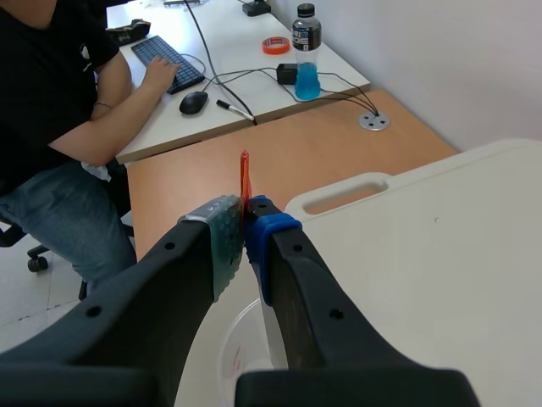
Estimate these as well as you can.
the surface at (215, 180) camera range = 0.73 m
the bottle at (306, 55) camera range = 0.82 m
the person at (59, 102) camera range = 0.74 m
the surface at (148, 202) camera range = 0.71 m
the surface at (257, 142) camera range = 0.81 m
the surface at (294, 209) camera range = 0.38 m
